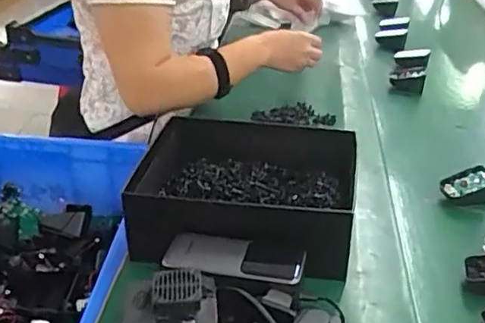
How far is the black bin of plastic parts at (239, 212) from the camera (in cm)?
67.8
